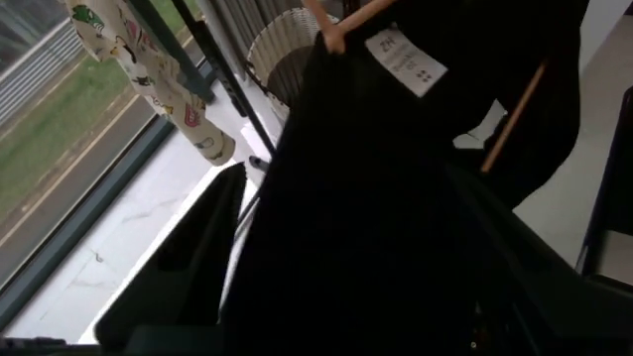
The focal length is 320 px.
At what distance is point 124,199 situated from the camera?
51.78 inches

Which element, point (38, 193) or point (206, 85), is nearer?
point (38, 193)

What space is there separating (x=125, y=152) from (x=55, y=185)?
0.276 metres

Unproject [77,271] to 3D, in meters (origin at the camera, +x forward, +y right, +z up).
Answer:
(1.205, -0.904, -0.353)

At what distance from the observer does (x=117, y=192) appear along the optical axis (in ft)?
4.360

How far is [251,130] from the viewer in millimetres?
1376

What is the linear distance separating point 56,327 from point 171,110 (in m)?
1.116

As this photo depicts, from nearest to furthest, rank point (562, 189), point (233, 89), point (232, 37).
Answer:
point (233, 89) → point (562, 189) → point (232, 37)

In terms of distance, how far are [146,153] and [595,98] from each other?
5.821 ft

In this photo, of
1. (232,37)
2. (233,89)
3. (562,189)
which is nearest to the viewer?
(233,89)

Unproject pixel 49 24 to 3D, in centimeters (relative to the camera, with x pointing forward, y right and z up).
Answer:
(102.4, -85.6, 49.3)

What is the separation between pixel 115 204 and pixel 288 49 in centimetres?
93.2

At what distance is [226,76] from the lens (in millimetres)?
783

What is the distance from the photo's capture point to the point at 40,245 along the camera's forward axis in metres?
1.233

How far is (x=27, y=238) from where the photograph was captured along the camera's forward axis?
1212 millimetres

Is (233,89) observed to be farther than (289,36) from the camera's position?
No

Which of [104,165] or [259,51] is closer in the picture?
[259,51]

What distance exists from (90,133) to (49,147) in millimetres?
143

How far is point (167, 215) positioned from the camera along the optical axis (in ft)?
4.103

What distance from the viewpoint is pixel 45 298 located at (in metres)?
1.177

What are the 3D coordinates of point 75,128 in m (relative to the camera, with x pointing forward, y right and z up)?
(1.198, -0.904, 0.186)

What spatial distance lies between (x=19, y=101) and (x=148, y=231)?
1.930 ft

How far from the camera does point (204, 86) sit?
1485mm
